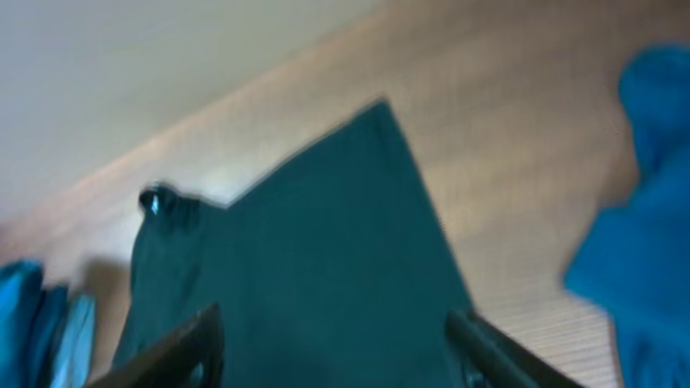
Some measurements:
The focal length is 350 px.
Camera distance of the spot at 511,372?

Depth: 6.2 centimeters.

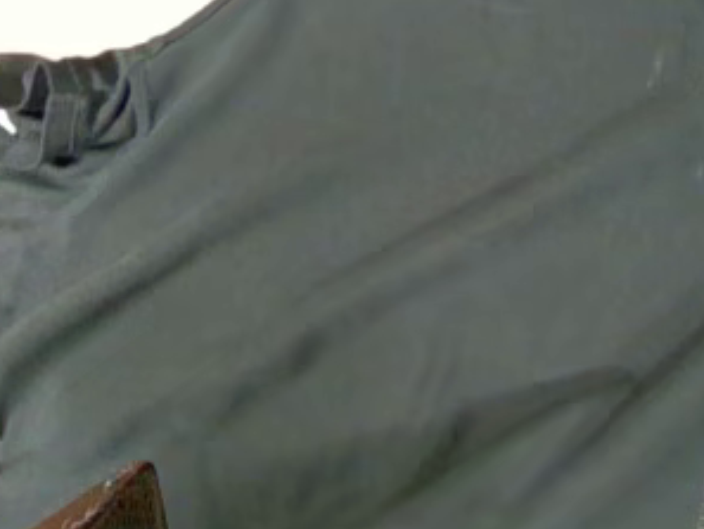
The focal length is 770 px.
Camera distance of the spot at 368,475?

Depth: 36.6 centimeters.

